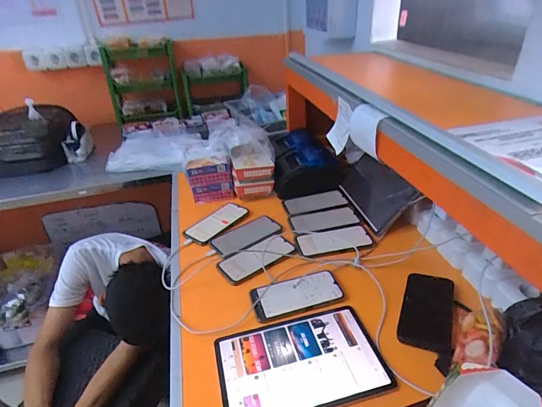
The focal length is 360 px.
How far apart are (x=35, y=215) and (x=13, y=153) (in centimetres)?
72.8

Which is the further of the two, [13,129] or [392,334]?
[13,129]

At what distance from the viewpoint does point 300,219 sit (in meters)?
0.909

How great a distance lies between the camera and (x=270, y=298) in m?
0.675

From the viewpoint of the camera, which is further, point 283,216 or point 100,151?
point 100,151

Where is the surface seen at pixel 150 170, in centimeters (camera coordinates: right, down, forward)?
(-39.8, -11.0, 118.8)

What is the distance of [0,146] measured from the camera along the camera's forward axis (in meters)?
1.201

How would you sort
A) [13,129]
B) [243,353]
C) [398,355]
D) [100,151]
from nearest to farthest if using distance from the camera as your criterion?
1. [243,353]
2. [398,355]
3. [13,129]
4. [100,151]

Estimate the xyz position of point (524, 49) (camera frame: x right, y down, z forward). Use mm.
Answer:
(452, -273, 641)

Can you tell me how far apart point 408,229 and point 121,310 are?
29.21 inches

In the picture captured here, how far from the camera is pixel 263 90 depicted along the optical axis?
4.688 feet

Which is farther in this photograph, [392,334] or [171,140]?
[171,140]

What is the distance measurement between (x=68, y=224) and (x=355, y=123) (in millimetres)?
1721

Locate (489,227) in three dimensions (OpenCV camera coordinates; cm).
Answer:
(23.4, 2.6, 38.6)

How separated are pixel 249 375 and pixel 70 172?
105.5 cm

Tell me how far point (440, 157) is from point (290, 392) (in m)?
0.387

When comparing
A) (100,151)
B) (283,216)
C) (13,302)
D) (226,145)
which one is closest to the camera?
(283,216)

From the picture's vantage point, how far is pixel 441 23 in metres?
1.134

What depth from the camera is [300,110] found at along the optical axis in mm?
1151

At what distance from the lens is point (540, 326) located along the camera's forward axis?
463 millimetres

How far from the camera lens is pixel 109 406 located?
902 mm

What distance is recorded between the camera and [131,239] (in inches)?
44.44

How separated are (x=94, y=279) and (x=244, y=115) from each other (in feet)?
2.525
